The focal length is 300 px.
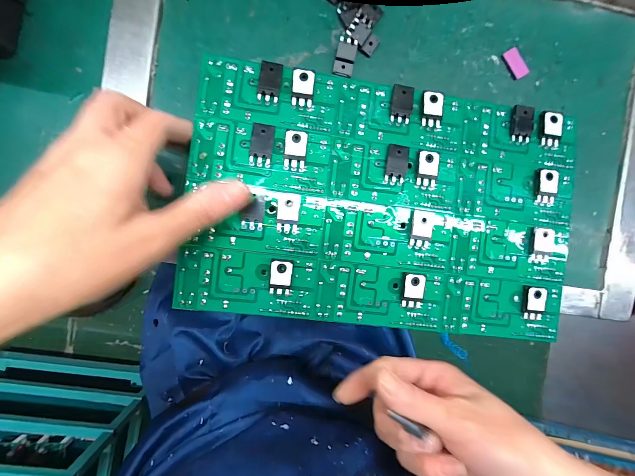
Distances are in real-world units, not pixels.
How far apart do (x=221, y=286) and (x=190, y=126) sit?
0.11 metres

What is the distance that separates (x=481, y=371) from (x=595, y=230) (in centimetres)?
102.1

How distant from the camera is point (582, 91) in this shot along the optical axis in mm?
261

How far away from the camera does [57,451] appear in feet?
1.95

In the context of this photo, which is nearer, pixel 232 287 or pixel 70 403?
pixel 232 287

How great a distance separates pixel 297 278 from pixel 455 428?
13.2 cm

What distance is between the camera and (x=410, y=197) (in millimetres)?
216

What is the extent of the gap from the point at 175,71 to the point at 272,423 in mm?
270

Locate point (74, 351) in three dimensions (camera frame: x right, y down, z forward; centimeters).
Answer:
(-79.3, 37.0, 96.8)

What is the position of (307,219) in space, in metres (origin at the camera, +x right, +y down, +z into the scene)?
(-0.007, -0.013, 0.208)

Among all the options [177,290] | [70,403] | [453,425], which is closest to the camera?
[453,425]

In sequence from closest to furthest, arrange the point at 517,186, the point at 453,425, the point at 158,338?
the point at 453,425 < the point at 517,186 < the point at 158,338

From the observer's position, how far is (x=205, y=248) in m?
0.20

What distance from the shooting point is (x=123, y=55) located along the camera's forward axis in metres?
0.22

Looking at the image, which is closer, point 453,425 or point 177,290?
point 453,425

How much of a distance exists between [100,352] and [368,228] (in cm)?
114.7

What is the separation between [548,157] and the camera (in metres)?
0.23

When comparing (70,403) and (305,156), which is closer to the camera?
(305,156)

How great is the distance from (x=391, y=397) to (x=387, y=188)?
13.8cm

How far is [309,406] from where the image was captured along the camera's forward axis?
0.25 metres

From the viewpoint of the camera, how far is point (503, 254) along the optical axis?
0.22 meters

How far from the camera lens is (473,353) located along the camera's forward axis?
110.1cm

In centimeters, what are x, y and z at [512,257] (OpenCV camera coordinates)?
(14.7, 1.5, 22.4)
